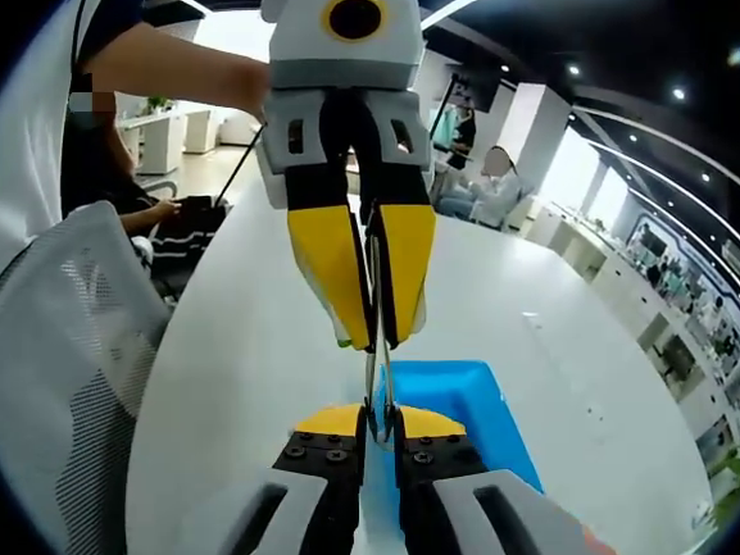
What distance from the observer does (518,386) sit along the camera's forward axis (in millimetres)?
314

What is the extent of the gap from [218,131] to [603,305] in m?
4.799

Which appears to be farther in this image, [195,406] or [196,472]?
[195,406]

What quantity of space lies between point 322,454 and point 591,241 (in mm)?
3185

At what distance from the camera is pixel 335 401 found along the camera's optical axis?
0.244m

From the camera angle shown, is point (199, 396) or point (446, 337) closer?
point (199, 396)

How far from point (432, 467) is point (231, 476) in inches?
7.38

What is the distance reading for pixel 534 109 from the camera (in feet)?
9.427

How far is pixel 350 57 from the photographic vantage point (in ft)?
0.319

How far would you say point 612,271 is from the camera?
170.9 centimetres

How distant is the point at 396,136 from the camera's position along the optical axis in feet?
0.377

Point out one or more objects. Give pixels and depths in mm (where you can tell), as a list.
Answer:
- container (450, 395): 275 mm
- mesh chair (59, 356)

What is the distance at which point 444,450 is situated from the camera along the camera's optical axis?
7.1 cm

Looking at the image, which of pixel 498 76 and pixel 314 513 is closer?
pixel 314 513

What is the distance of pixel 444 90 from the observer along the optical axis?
5.000 ft

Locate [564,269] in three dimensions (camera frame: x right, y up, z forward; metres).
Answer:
(0.742, 0.035, 0.843)

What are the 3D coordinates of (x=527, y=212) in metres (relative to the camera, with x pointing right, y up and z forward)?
(2.557, 1.090, 3.805)

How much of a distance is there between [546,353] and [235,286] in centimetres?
51.0
